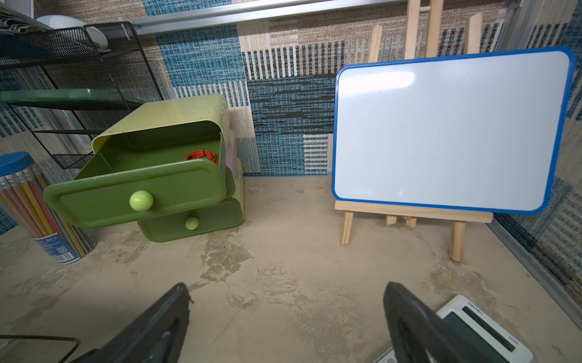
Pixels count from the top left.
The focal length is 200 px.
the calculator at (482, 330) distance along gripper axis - 8.6 centimeters.
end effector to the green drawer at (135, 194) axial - 15.5 centimeters.
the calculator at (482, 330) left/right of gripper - Right.
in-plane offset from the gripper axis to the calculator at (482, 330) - Right 23.7 centimeters, down 17.8 centimeters.
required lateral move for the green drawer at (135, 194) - Left.
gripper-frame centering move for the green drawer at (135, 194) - Left 19.2 centimeters, down 4.1 centimeters.
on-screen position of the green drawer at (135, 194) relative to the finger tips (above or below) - Above.
